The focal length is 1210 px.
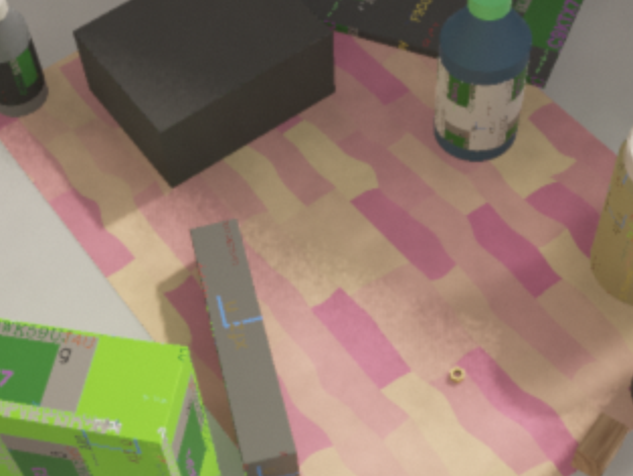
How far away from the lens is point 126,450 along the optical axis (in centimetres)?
65.7

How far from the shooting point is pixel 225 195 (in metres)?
0.979

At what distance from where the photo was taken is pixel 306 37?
0.971m

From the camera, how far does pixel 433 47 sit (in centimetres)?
104.5

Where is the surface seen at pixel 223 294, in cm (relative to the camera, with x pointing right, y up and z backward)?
(-6.8, -4.1, -87.6)

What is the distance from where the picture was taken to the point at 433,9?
1070mm

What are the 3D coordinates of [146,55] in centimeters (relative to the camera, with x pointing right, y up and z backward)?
(-13.6, 14.6, -96.8)

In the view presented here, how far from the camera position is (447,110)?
0.953 meters

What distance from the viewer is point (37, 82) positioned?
102.0cm

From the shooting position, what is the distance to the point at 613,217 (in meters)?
0.850

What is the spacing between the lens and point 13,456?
70.0 centimetres

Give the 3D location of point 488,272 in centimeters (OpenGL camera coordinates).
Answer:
(12.8, -2.6, -92.8)
